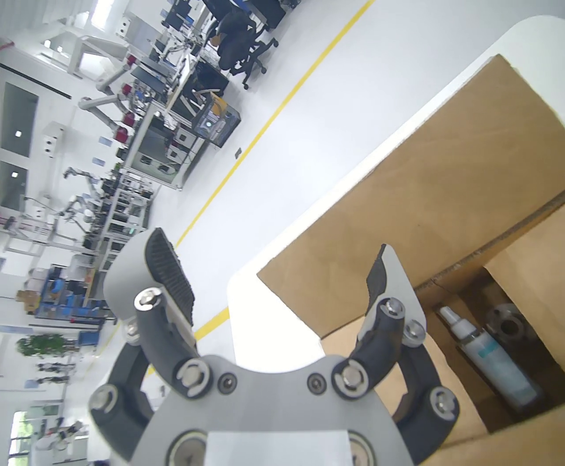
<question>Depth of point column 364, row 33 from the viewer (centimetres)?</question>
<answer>Roughly 147.4 centimetres.</answer>
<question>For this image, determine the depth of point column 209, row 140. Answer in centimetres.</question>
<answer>Roughly 263.0 centimetres.</answer>
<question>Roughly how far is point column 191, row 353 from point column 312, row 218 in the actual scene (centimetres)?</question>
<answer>Roughly 49.0 centimetres.</answer>
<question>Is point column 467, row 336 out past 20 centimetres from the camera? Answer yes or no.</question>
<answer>Yes.</answer>
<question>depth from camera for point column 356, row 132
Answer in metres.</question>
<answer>Roughly 1.291 metres.</answer>
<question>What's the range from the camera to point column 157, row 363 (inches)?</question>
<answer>Roughly 2.5 inches.</answer>
